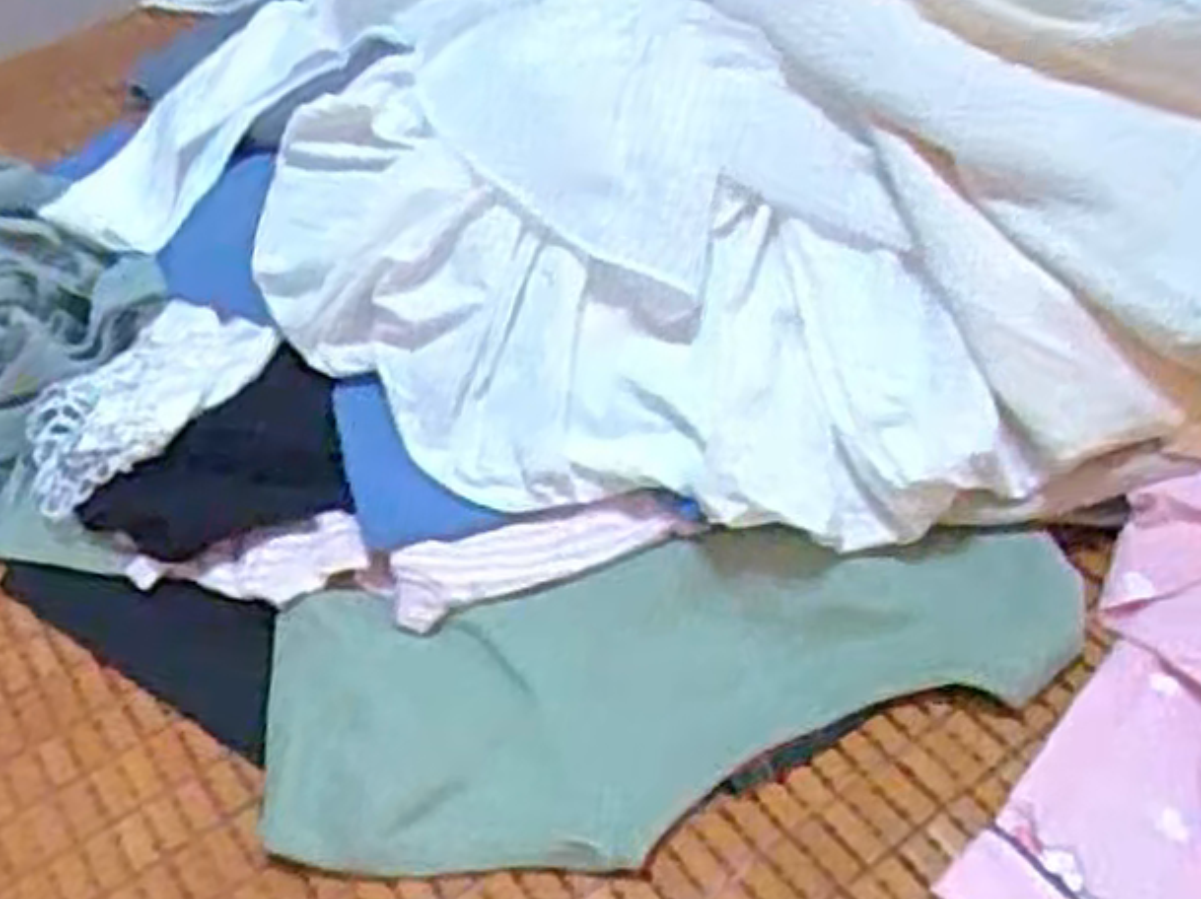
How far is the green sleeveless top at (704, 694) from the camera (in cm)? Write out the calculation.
Edges: (266, 767), (1085, 636)
Actual size ~ 36.2 cm
Size in pixels = sqrt((1085 - 266)**2 + (767 - 636)**2) = 829 px
Focal length ~ 1470 px
Distance from the camera = focal length * actual size / size in pixels = 1470 * 36.2 / 829 = 64.2 cm
